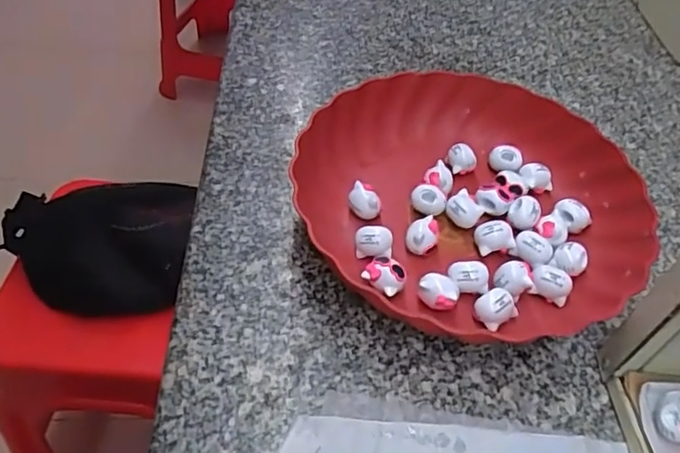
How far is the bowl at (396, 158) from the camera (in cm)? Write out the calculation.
Opposite edges: (294, 207), (654, 207)
True size ≈ 26.1 cm
Apparent size = 654 - 294 = 360 px
Focal length ≈ 550 px
Depth = focal length * true size / apparent size = 550 * 26.1 / 360 = 39.9 cm
